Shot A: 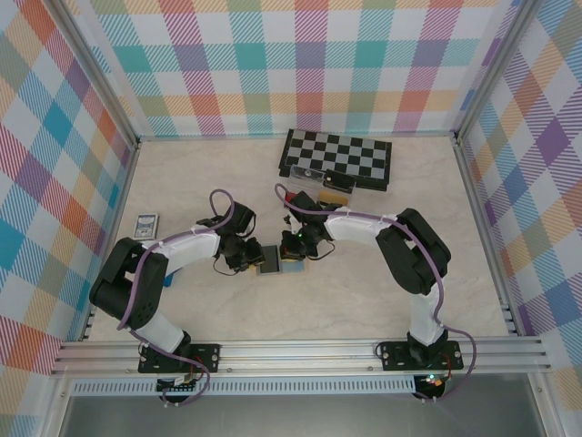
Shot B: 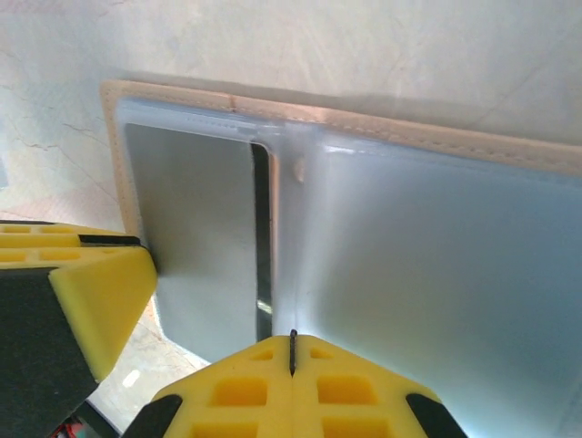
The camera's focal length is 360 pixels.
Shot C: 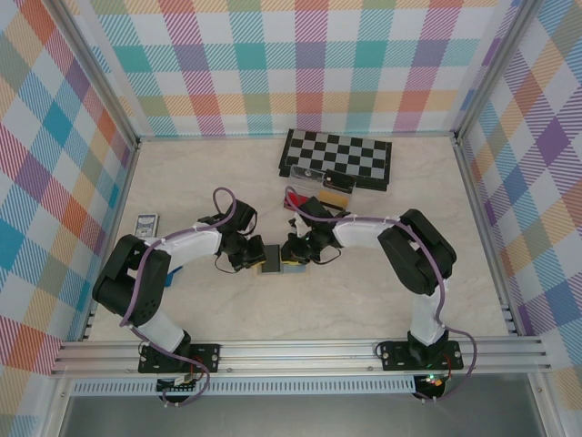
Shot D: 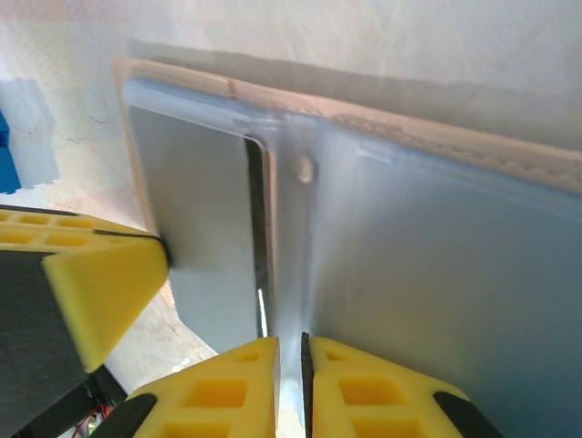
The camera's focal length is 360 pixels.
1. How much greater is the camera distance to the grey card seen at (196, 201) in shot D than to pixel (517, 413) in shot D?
Roughly 4.7 centimeters.
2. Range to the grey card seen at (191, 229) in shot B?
That's 12.4 centimeters.
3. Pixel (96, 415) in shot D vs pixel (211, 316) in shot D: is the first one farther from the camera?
yes
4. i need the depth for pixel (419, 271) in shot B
Close to 8.5 centimeters.
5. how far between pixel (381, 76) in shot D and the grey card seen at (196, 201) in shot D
Approximately 7.1 centimeters.
